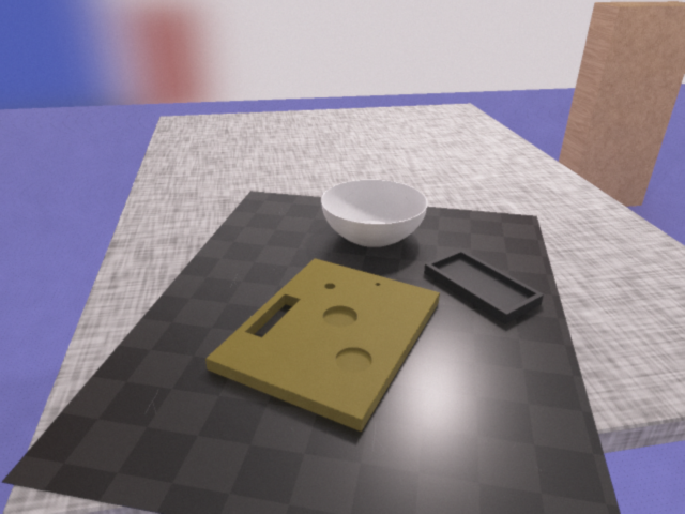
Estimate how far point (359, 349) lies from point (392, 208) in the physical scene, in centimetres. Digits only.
28.1
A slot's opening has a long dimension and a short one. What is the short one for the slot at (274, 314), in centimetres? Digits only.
1.9
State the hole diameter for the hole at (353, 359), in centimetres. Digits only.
3.2
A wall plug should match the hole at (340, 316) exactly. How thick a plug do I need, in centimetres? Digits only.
3.3
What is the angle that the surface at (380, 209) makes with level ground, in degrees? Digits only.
45
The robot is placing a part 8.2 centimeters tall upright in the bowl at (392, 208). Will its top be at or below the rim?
no
